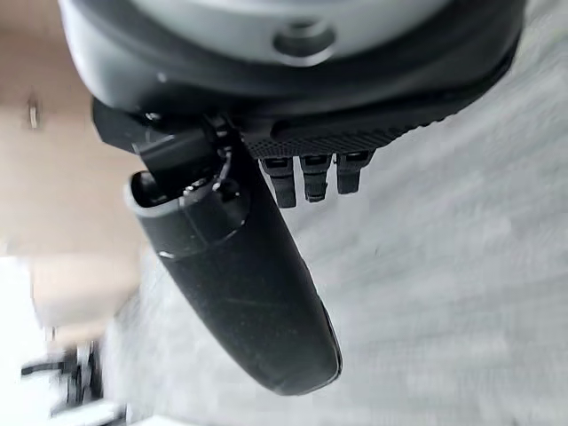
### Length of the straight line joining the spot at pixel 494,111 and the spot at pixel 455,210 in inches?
roughly 8.1 inches

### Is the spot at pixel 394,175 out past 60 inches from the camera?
nope

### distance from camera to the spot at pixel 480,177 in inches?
roughly 21.6 inches

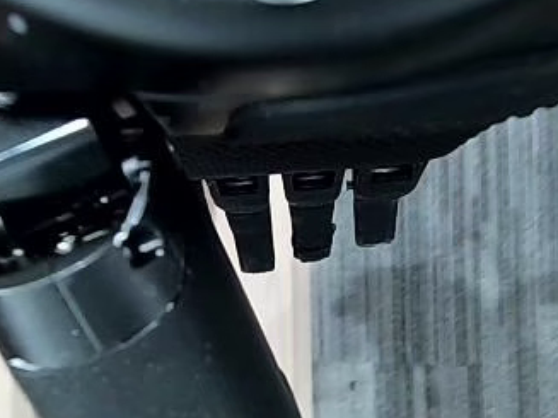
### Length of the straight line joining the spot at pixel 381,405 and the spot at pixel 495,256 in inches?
roughly 8.9 inches

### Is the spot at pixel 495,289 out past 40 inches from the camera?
nope

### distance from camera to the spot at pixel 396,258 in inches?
roughly 25.9 inches

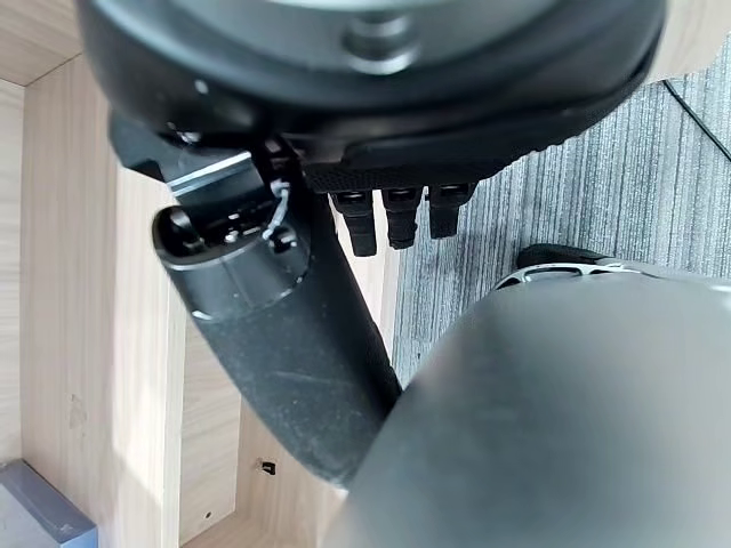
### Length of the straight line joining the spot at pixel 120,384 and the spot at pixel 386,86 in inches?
roughly 14.9 inches

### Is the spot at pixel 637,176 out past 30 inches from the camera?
nope

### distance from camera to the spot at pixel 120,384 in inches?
roughly 12.7 inches

